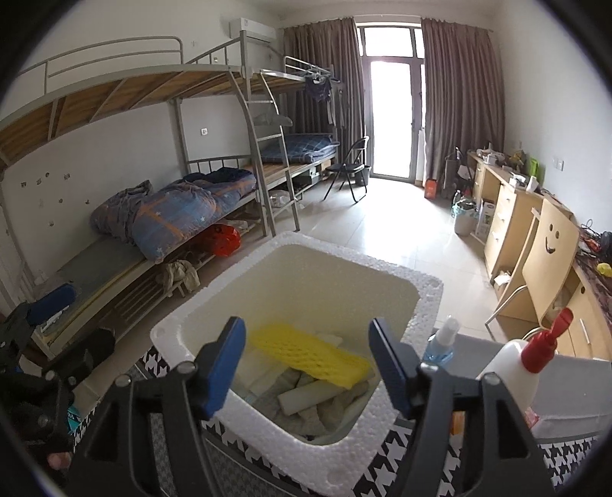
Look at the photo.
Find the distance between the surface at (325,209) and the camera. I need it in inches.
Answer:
99.8 inches
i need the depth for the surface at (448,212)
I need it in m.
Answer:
2.370 meters
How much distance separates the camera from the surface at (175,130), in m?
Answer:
1.840 meters
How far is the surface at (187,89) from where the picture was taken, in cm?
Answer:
142.7 centimeters
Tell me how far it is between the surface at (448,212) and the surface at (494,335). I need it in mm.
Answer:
1786 millimeters
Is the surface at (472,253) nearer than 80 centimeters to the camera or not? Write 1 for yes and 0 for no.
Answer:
0
